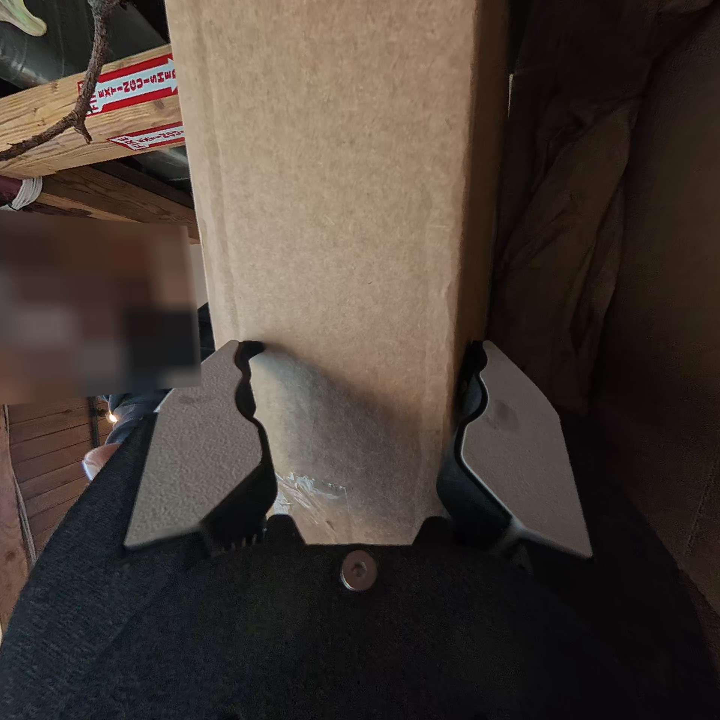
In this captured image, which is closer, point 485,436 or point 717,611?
point 485,436

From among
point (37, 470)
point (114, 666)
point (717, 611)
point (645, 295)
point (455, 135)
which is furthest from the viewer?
point (37, 470)

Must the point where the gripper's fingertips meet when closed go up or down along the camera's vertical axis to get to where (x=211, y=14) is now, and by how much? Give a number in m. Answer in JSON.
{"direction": "up", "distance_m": 0.097}

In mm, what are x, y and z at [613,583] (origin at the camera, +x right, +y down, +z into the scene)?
(44, 39, 52)

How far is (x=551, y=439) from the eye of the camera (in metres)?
0.079

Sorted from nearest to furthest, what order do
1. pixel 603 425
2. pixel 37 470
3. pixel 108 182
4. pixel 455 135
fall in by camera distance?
1. pixel 455 135
2. pixel 603 425
3. pixel 108 182
4. pixel 37 470

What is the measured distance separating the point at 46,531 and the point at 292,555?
10.244ft

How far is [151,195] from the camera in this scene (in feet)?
6.638

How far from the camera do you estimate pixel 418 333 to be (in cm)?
9.8

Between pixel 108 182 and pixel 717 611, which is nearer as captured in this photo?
pixel 717 611

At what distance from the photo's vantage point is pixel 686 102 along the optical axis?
23.0 cm

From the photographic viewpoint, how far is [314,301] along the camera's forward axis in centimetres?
10.8

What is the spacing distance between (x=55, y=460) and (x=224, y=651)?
2.974 metres

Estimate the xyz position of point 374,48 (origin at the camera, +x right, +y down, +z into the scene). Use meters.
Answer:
(0.004, -0.082, 0.080)

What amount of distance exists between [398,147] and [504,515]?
96 millimetres

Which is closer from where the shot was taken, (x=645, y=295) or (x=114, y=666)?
(x=114, y=666)

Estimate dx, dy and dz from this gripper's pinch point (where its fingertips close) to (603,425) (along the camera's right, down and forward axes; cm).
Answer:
(25.8, 7.9, 17.6)

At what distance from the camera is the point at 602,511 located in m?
0.063

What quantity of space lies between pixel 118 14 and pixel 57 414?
233.5 cm

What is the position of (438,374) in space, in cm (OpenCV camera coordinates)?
(2.6, 0.5, 10.0)

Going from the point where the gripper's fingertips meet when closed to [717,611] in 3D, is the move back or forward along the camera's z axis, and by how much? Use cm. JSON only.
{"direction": "forward", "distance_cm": 5.0}

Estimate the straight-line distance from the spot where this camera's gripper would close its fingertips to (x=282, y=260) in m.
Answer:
0.052

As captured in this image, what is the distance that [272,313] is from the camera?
117 mm

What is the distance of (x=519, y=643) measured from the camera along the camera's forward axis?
0.043 meters

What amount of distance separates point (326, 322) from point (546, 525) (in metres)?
0.083

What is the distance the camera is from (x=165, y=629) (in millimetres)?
43

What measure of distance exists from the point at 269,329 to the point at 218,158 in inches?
2.44
